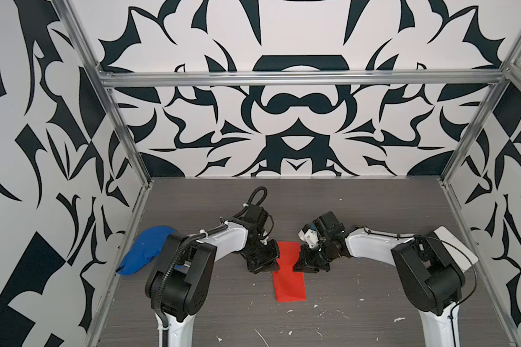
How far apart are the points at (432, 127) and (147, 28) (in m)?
0.959
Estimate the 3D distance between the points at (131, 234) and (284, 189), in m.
0.584
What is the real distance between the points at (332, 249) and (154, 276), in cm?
43.4
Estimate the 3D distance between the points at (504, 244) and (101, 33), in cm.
132.4
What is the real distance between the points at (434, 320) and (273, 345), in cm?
43.5
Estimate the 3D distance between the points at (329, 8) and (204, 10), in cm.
32.8
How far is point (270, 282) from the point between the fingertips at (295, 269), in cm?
8.9
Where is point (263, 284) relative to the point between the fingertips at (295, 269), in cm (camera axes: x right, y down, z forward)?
-9.8, 3.7, -3.7
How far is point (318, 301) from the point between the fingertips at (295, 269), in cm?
12.3
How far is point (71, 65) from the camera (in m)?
0.900
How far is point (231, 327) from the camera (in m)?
0.874
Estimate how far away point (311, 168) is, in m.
1.261
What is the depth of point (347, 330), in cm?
87.1
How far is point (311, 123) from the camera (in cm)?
111.1
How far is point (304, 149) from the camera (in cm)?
118.7
